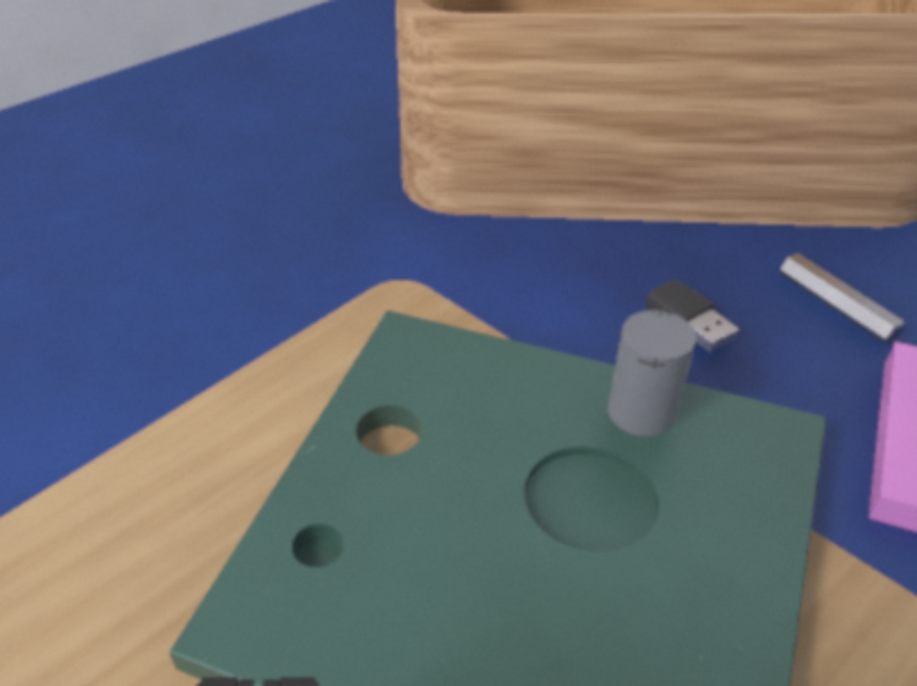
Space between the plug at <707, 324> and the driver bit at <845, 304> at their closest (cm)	3.6
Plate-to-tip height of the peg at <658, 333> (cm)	3.1
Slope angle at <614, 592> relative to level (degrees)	0
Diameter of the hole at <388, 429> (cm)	2.0
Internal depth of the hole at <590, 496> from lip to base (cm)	0.4
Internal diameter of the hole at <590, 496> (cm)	3.6
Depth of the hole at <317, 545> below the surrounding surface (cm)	0.7
